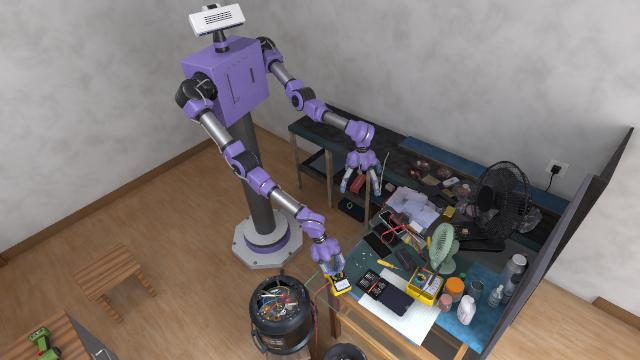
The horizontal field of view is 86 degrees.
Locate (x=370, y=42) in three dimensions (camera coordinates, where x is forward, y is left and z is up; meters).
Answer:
(2.119, -0.312, 0.849)

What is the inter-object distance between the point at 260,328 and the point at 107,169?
210.3 centimetres

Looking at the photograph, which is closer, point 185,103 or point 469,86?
point 185,103

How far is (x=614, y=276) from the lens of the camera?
6.054 ft

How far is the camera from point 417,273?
4.908ft

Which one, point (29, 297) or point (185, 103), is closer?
point (185, 103)

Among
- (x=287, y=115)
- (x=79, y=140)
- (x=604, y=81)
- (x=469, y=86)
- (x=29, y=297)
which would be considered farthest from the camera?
(x=287, y=115)

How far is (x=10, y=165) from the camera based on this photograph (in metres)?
2.31

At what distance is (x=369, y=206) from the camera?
2.35 meters

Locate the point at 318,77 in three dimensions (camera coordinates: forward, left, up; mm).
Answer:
(2616, 11, 782)

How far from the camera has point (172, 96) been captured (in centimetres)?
293.8

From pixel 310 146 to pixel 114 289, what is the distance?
1.89 meters

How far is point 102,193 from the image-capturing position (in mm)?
2850

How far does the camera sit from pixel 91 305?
2.23 metres

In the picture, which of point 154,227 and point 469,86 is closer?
point 469,86

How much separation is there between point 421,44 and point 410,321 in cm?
142.8

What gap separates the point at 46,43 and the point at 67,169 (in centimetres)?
89.8

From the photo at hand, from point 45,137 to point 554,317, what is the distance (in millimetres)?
3466

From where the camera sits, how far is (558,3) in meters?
1.39

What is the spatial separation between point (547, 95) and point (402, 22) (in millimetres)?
828

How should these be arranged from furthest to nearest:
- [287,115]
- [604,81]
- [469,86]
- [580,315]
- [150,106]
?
[287,115] > [150,106] > [580,315] > [469,86] > [604,81]

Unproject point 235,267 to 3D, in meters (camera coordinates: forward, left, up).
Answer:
(2.373, 0.584, -0.605)

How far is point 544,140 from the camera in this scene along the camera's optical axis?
1717 mm
